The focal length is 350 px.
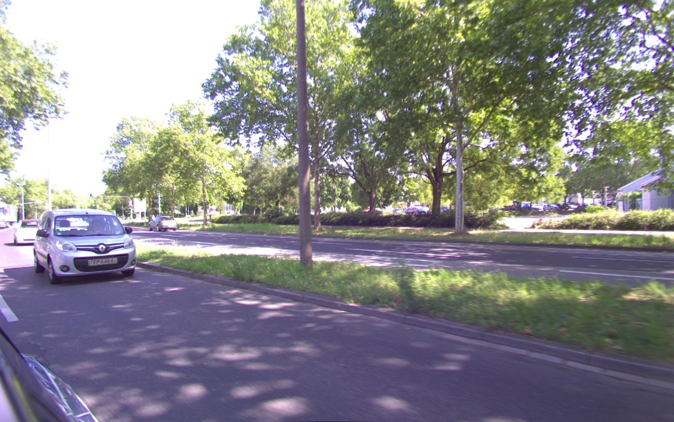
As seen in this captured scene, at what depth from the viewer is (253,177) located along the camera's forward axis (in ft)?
155

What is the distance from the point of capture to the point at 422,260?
9.51 metres

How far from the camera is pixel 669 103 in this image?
16.6 metres

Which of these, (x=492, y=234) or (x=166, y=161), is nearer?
(x=492, y=234)

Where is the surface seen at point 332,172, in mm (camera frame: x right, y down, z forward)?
(154, -4410, 42160)

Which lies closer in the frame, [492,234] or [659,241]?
[659,241]

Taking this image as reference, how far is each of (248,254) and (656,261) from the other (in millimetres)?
10270

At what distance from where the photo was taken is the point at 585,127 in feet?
54.2

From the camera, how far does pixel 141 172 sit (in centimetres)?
4606

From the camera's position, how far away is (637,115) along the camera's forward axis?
62.6ft

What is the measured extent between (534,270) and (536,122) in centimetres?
1336

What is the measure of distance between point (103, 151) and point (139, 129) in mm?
6657

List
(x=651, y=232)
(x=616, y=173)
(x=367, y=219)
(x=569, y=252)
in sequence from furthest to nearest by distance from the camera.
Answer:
(x=616, y=173)
(x=367, y=219)
(x=651, y=232)
(x=569, y=252)

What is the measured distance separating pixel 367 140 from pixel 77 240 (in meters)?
16.7

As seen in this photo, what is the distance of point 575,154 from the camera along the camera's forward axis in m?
17.9

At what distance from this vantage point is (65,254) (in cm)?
863

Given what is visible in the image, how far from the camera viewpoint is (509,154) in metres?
25.2

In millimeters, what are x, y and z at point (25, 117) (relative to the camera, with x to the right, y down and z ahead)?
(-19422, -5642, 22199)

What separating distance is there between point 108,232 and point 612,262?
1315 cm

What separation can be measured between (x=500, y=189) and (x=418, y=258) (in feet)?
76.3

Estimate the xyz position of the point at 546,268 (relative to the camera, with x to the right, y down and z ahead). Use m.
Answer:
(4.76, 1.26, 7.76)

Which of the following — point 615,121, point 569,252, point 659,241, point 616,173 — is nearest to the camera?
point 569,252

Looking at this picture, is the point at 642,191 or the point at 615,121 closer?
the point at 615,121
